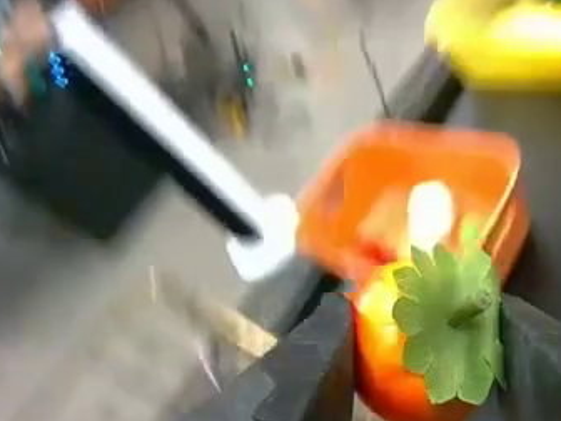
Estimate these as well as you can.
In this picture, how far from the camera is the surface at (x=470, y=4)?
47.2 cm.
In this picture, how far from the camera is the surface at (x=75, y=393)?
209.1 cm.
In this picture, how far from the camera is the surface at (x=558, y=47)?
36.7 cm.
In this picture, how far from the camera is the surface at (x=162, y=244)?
238.0 cm.
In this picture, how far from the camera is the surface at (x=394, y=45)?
230.8 cm.
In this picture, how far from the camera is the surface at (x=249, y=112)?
274.5 cm.
